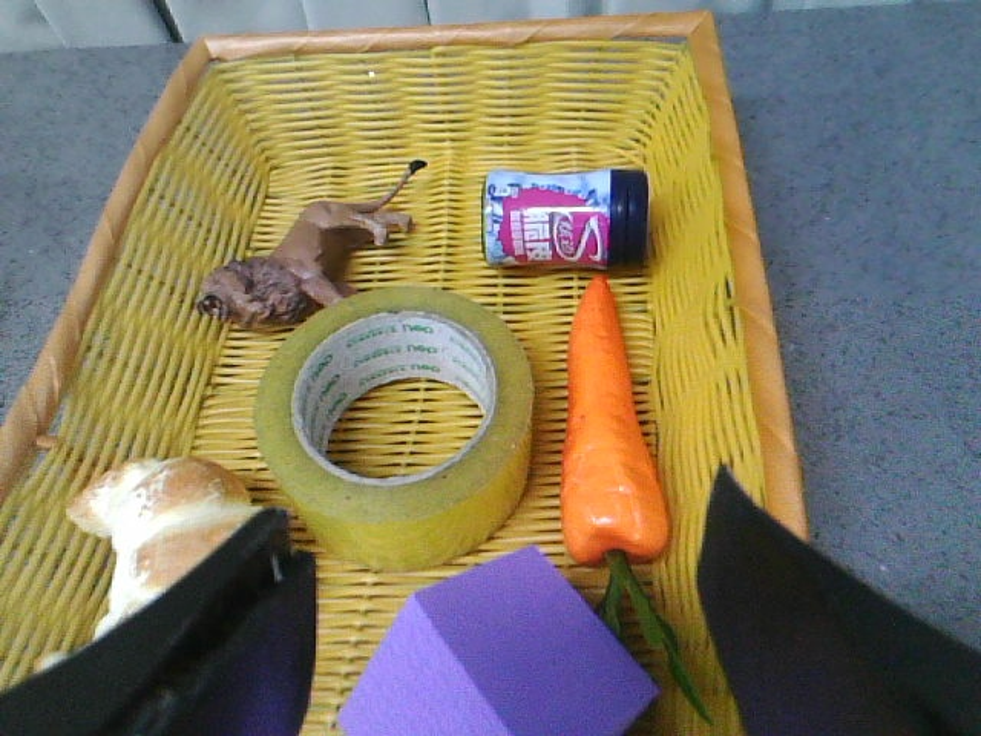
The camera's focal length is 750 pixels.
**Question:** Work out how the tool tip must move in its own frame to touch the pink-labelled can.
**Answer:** 1.6 inches to the right, 0.2 inches up, 10.0 inches forward

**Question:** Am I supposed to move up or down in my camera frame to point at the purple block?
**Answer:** Down

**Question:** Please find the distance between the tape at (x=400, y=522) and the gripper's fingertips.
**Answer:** 6.2 inches

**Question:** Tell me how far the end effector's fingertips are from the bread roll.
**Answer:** 7.9 inches

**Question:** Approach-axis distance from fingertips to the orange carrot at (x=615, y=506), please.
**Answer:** 5.5 inches

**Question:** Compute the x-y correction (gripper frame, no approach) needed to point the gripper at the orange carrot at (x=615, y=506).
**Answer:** 1.7 inches to the right, 3.1 inches down

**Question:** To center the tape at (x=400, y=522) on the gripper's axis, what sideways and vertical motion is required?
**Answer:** 1.3 inches to the left, 3.1 inches down

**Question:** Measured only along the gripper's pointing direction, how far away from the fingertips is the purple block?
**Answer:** 2.8 inches

